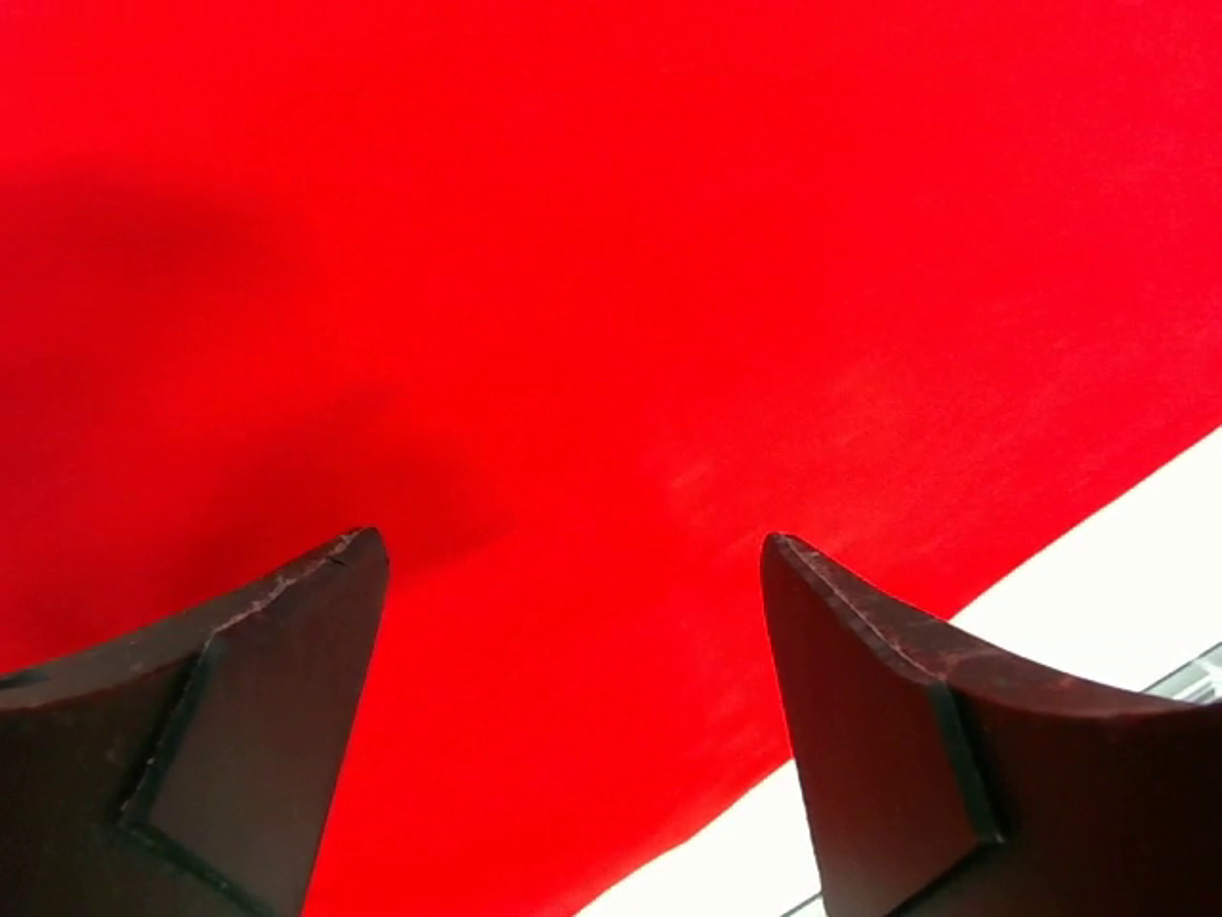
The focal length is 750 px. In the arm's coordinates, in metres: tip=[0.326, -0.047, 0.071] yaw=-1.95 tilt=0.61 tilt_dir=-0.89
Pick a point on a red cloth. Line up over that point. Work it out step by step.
Red cloth: at (571, 342)
Where the gripper would land: (518, 472)
Error right in the picture ≈ 0.014 m
Error up in the picture ≈ 0.032 m
Picture right, in the arm's axes = (cos(yaw), sin(yaw)) = (cos(-1.95), sin(-1.95)) = (-0.370, -0.929)
Picture up, in the arm's axes = (-sin(yaw), cos(yaw)) = (0.929, -0.370)
Move = error right × picture right + error up × picture up = 0.014 × (-0.370, -0.929) + 0.032 × (0.929, -0.370) = (0.025, -0.025) m
Goal = tip + move = (0.326, -0.047) + (0.025, -0.025) = (0.351, -0.072) m
Length of the move = √(0.025² + (-0.025)²) = 0.035 m
Lined up to begin with (within 0.02 m)? 0.035 ≥ 0.02, so no
